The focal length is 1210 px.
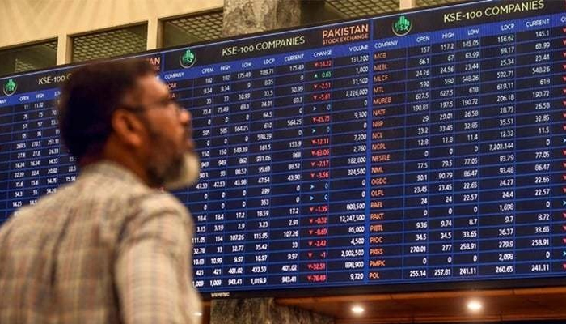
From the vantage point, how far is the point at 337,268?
315 inches

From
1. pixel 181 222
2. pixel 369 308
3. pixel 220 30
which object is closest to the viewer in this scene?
pixel 181 222

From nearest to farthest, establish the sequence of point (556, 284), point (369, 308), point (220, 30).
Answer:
point (556, 284) → point (369, 308) → point (220, 30)

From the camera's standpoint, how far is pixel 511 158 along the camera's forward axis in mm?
7637

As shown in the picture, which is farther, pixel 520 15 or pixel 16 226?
pixel 520 15

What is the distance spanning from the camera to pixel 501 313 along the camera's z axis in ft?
28.5

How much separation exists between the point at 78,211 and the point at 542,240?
18.9 feet

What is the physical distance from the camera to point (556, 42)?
25.3ft

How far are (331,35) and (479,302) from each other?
2119mm

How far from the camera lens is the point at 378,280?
7.84 m

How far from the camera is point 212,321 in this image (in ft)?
29.4

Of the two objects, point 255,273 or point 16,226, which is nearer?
point 16,226

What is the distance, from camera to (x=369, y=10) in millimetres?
9750

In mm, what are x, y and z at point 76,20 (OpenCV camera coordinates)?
(-1898, -1296, 11141)

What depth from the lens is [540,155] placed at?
757cm

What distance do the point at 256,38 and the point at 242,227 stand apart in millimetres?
1412

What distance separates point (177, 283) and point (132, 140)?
0.30 meters

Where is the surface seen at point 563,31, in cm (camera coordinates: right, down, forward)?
(179, -83, 772)

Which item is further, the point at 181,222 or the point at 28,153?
the point at 28,153

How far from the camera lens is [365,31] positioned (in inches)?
332

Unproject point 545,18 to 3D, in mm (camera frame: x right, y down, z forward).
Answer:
(1691, -925, 7816)

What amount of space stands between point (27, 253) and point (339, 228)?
6.11 m

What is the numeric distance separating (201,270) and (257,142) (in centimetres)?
98
